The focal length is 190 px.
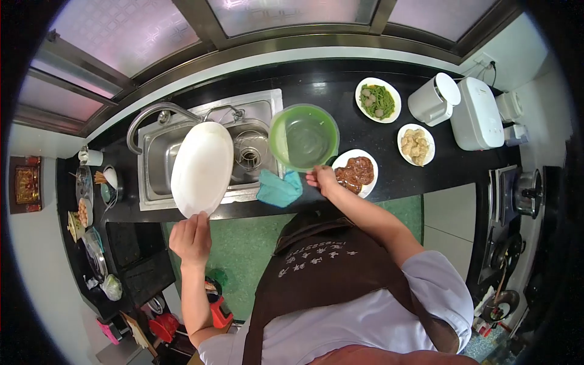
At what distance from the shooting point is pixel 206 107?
0.70m

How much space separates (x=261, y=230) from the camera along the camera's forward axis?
147.9 cm

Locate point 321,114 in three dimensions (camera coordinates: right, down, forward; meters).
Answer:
(0.112, -0.251, 0.671)

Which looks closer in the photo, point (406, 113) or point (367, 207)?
point (367, 207)

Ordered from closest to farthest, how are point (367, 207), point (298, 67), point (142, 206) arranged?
1. point (367, 207)
2. point (298, 67)
3. point (142, 206)

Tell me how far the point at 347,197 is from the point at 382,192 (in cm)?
29.3

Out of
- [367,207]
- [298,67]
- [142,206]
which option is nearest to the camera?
[367,207]

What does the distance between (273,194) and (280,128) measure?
248 mm

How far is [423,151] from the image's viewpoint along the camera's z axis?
1.981ft

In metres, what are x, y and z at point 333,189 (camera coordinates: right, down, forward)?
(0.116, 0.022, 0.511)

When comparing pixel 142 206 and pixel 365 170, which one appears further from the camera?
pixel 142 206

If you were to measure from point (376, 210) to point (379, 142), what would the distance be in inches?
14.92

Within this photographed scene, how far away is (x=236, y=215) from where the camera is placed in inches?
28.80

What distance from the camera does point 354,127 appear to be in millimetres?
705

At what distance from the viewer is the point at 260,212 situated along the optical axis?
74.6 cm

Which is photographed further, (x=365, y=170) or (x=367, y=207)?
(x=365, y=170)

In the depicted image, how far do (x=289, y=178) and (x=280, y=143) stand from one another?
136mm

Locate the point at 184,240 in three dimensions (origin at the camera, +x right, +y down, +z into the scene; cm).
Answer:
(-18.7, 10.2, 27.4)

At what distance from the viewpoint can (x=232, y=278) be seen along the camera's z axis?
143.0 cm

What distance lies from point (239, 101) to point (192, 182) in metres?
0.50

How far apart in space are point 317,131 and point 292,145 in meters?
0.11

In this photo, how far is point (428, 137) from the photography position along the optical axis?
2.111 feet

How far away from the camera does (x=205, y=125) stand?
0.36 m
